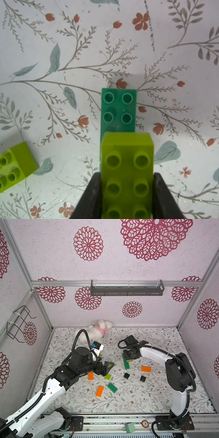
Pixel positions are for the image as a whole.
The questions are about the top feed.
Question: Depth estimate for the dark green brick at pixel [118, 108], please. Report lengths in cm. Format: JSON
Answer: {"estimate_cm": 12.6}

Question: Give the 3D distance separating the lime green brick at pixel [127, 152] and the dark green brick at pixel [118, 108]. Report lengths in cm. Format: JSON
Answer: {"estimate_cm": 5.0}

Question: How much distance separates the camera from the lime green brick at pixel [127, 152] in cm? Format: JSON
Answer: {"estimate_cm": 8.3}

Question: What is the Euclidean distance between the spot at pixel [78, 137] and the spot at pixel [54, 211] in cm? Format: JSON
Answer: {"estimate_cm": 8.4}

Question: Need depth of the spot at pixel [13, 167] from the camera. Report lengths in cm. Format: JSON
Answer: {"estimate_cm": 15.3}

